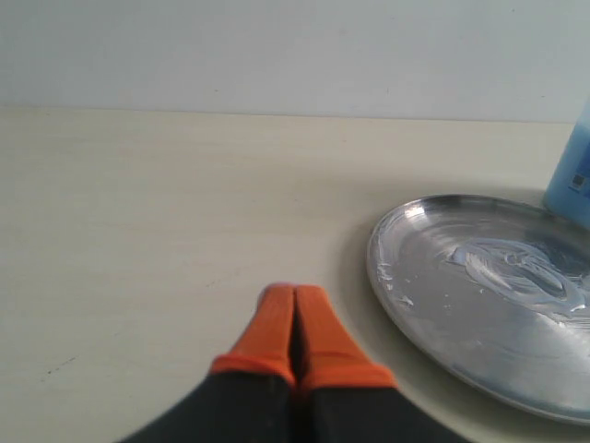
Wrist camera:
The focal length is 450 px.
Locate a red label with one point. I can't spot any red label.
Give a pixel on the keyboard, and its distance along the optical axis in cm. I can't spot any keyboard.
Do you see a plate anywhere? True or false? True.
